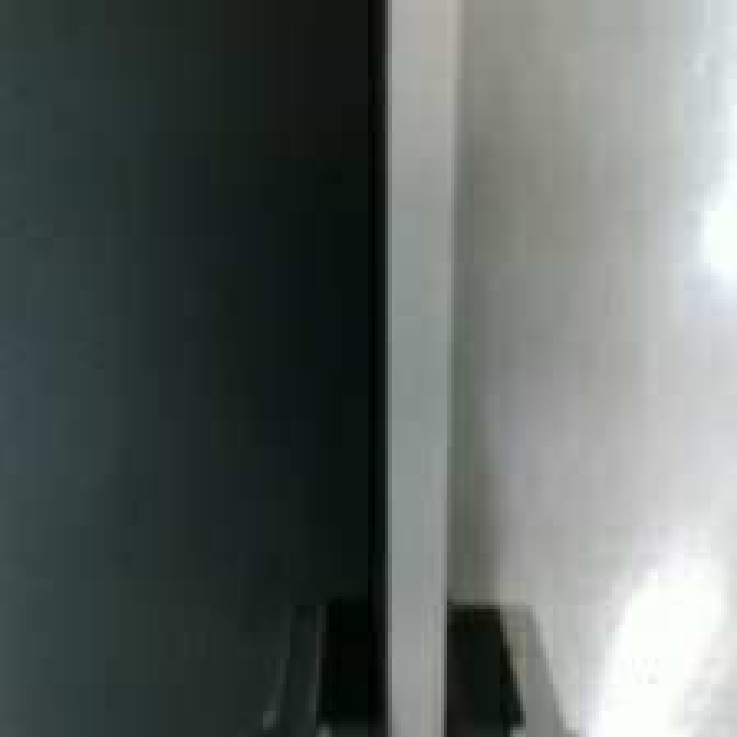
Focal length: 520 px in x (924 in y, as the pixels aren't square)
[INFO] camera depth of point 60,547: 11.1 cm
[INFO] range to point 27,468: 10.9 cm
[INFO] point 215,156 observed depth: 9.6 cm
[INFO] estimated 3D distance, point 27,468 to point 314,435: 6.1 cm
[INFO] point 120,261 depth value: 10.1 cm
